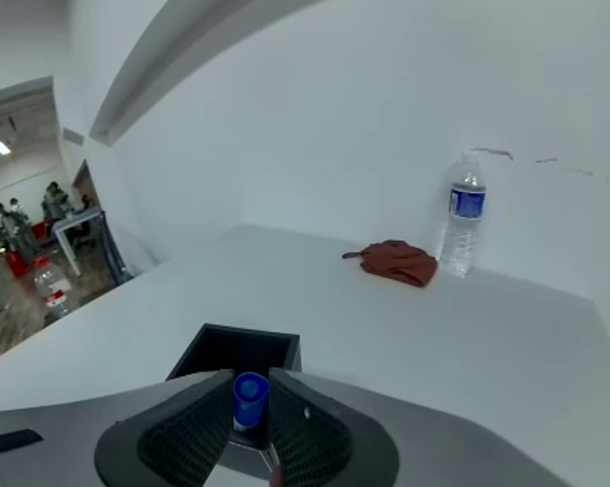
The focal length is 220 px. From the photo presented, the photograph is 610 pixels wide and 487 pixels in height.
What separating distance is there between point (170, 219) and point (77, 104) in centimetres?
130.2

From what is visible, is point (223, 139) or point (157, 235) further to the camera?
point (157, 235)

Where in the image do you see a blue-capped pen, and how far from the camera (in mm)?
(250, 393), 98 mm

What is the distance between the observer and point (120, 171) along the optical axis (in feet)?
4.381

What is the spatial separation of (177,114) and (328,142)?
634 millimetres

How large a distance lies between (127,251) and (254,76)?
190.6 centimetres

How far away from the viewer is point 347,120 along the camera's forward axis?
0.456 m

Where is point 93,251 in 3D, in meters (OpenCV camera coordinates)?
(-3.381, 0.078, 2.577)

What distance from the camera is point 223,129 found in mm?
632

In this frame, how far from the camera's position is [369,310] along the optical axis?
0.354m

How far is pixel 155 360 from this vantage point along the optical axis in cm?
24.6

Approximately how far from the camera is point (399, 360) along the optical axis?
266 millimetres

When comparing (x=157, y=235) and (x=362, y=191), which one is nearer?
(x=362, y=191)

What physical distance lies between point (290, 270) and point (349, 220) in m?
0.200

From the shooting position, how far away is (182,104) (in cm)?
67.3

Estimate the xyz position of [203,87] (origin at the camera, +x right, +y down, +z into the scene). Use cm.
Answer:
(-29.9, -51.8, 59.6)

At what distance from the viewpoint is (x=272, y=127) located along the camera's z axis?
55.1cm

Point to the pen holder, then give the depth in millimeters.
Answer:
[237,347], 165 millimeters
